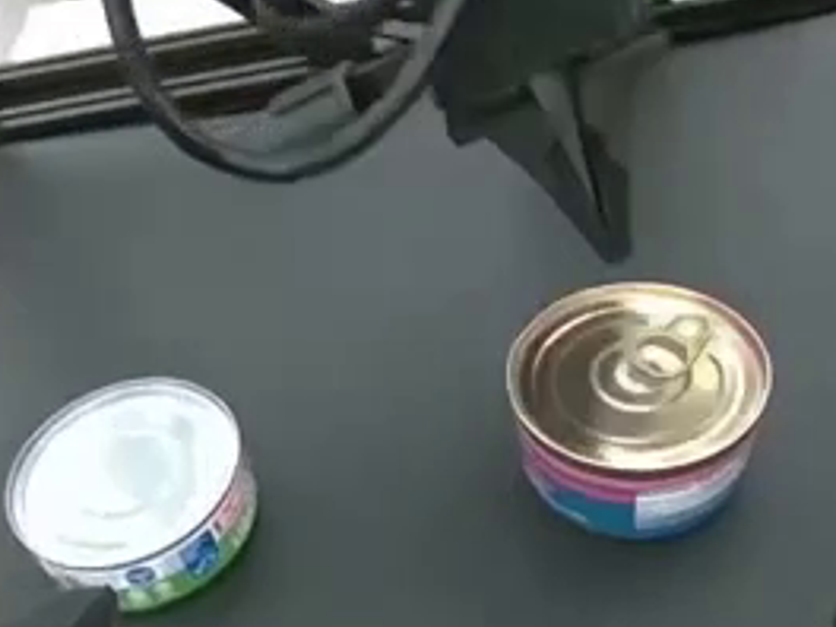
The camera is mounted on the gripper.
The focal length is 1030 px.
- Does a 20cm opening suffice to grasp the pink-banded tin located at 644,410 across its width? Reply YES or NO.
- YES
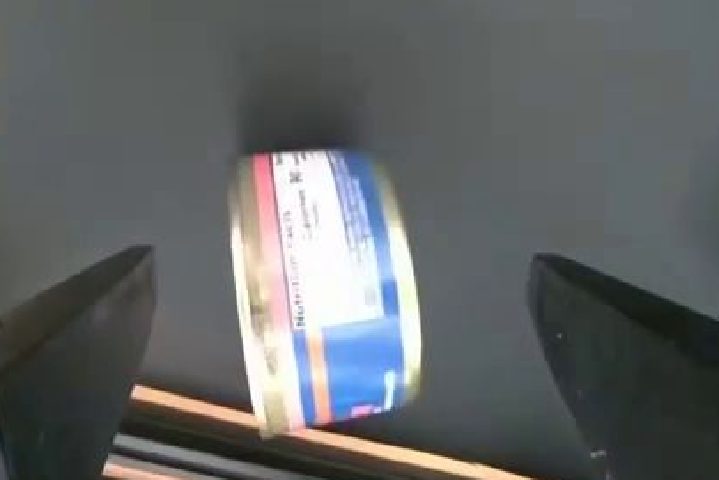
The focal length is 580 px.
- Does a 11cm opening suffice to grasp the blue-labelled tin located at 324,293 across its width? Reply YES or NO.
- YES
